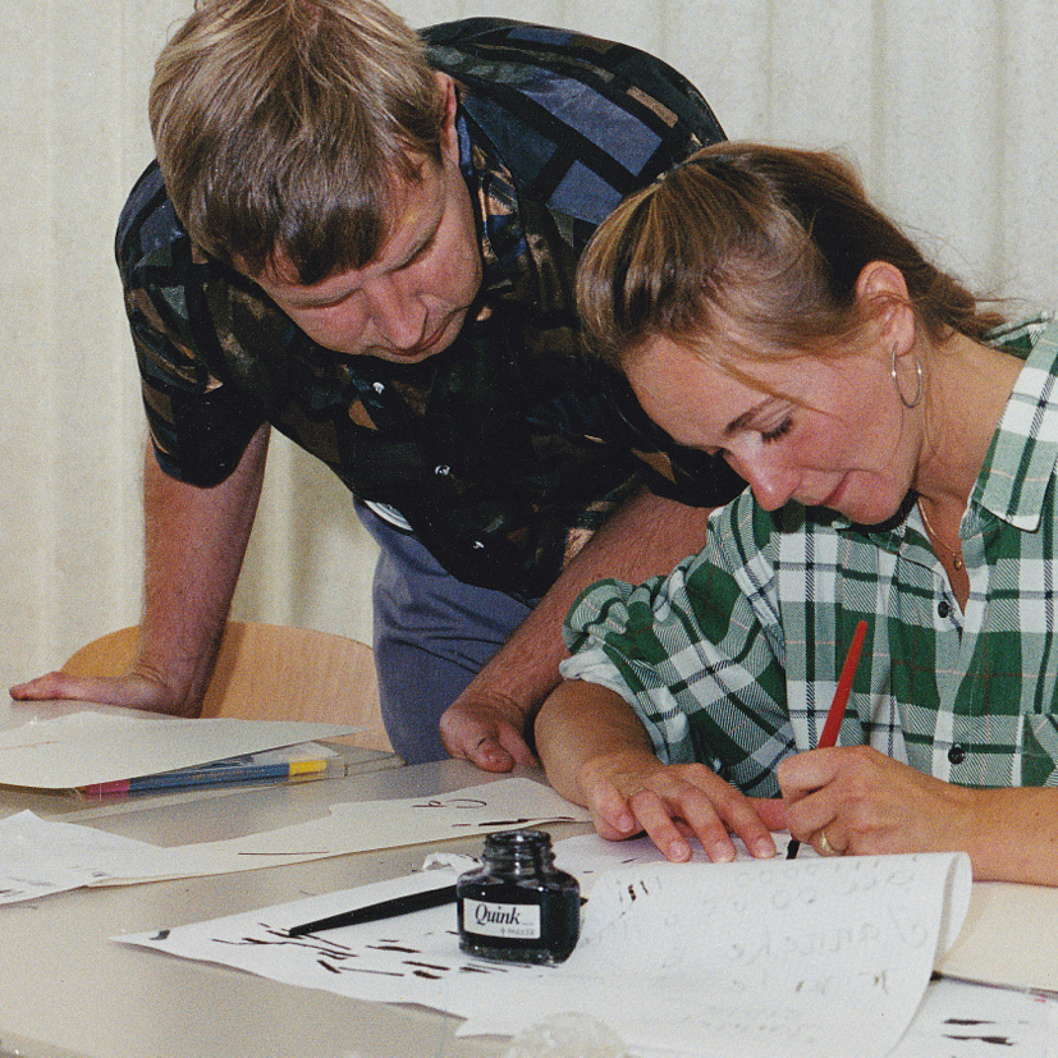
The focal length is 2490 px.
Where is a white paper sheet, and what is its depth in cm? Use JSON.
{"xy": [379, 828], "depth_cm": 152.2}
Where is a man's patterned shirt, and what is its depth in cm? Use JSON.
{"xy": [512, 355], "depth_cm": 187.5}
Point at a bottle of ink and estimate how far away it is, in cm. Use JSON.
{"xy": [520, 902], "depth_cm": 125.2}
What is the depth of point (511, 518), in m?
2.014
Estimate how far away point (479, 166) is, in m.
1.827
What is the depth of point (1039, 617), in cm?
156.3
